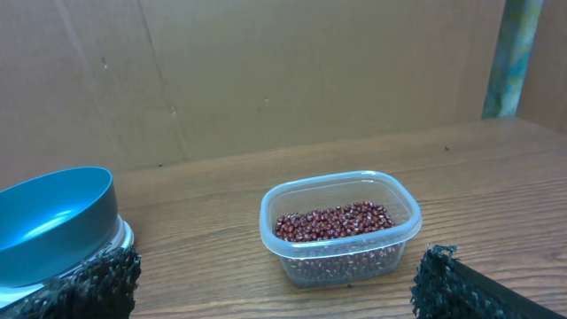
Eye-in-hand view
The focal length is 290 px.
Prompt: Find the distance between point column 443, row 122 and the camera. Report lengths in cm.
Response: 63.7 cm

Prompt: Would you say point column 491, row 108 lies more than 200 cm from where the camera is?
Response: No

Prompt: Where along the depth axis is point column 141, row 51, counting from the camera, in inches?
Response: 21.0 in

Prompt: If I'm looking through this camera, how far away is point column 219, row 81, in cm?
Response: 56.6 cm

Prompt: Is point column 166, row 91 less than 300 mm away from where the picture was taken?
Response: No

